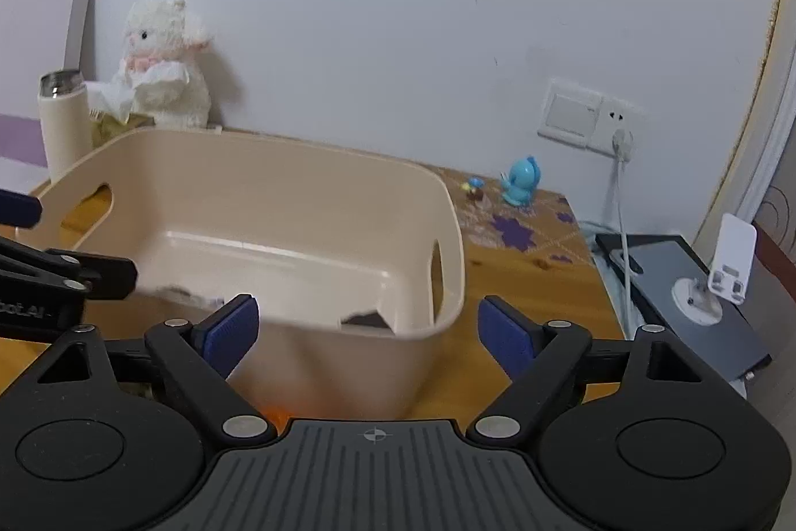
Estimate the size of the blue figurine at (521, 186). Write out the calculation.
Actual size ≈ 6.6 cm
Edges: (518, 160), (524, 206)
Size in the image = sqrt((524 - 518)^2 + (206 - 160)^2) = 46 px
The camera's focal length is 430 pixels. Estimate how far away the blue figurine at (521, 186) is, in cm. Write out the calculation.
Depth = focal length * actual size / size in the image = 430 * 6.6 / 46 = 61.7 cm
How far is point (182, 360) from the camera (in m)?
0.07
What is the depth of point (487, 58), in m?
0.57
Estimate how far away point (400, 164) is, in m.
0.37
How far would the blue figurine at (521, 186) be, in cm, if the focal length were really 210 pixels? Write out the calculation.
Depth = focal length * actual size / size in the image = 210 * 6.6 / 46 = 30.1 cm
